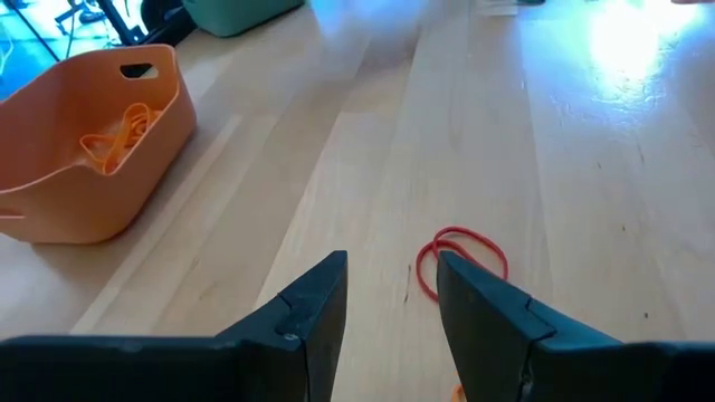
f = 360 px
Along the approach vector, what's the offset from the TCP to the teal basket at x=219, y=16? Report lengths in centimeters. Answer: 34.0
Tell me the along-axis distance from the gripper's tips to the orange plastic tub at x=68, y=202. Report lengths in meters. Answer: 0.081
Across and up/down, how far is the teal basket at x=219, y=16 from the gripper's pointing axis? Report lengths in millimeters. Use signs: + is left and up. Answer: 165, 115
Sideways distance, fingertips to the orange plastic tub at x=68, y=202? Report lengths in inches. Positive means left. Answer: 6.5
